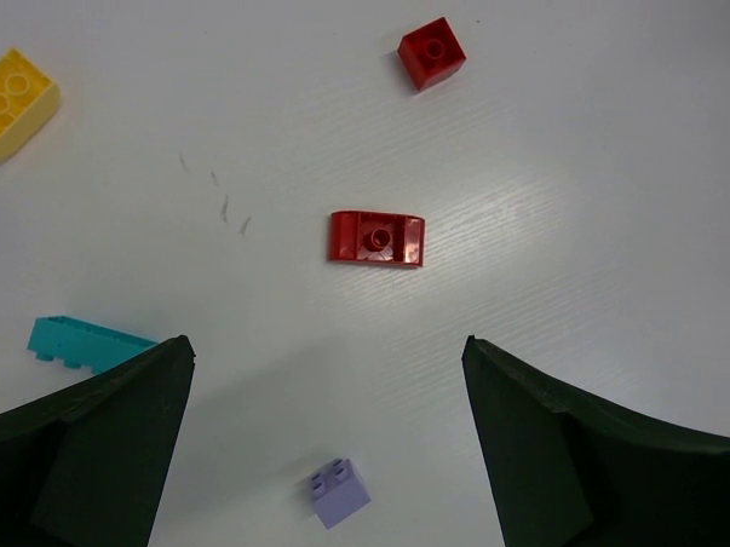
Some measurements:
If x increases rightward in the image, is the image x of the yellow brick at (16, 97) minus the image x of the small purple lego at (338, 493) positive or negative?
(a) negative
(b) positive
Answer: (a)
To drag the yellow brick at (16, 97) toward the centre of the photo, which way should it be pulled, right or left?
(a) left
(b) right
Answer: (b)
